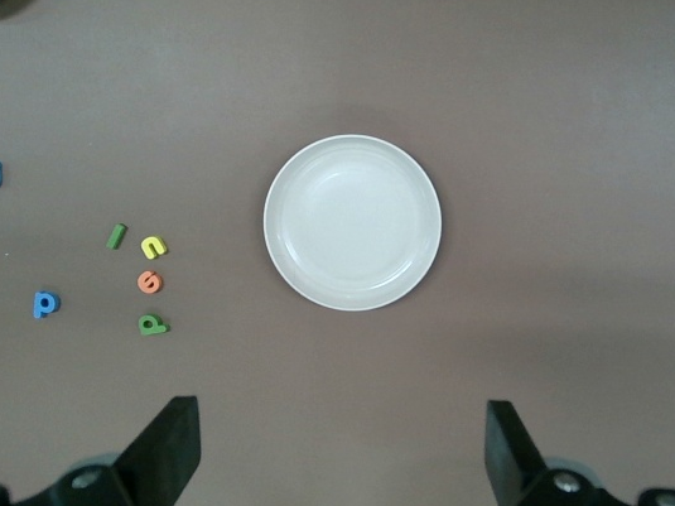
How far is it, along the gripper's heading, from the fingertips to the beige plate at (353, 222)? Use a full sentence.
Depth-wise, along the approach, the beige plate at (353, 222) lies in front of the fingers by 40.5 centimetres.
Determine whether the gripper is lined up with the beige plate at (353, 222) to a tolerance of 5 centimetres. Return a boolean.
True
